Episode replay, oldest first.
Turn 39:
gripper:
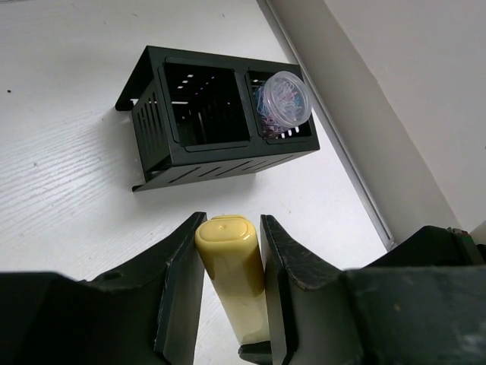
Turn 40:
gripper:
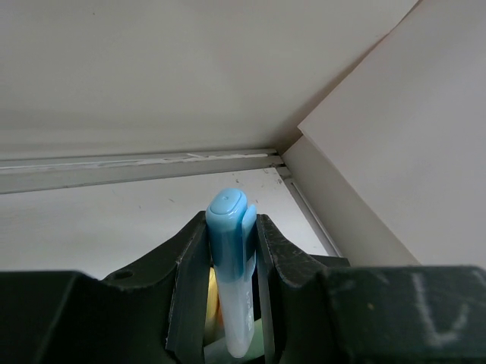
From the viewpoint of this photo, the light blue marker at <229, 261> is 13 centimeters away.
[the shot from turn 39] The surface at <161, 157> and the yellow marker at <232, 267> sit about 19 centimeters from each other.
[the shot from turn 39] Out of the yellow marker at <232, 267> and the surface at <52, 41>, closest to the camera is the yellow marker at <232, 267>.
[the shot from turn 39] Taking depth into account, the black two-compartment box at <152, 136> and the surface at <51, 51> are 16 centimeters apart.
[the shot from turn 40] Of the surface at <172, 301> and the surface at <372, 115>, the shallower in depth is the surface at <172, 301>.
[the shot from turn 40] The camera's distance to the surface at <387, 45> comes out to 46 centimeters.
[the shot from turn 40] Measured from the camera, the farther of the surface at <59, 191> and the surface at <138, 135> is the surface at <138, 135>.
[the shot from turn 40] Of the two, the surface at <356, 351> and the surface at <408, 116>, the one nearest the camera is the surface at <356, 351>.
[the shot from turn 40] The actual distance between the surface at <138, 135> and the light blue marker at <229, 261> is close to 31 centimeters.
